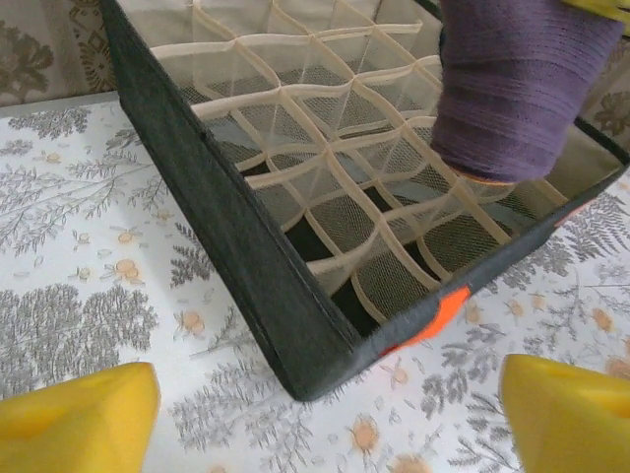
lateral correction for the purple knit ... Right.
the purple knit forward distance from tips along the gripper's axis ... 73 millimeters.
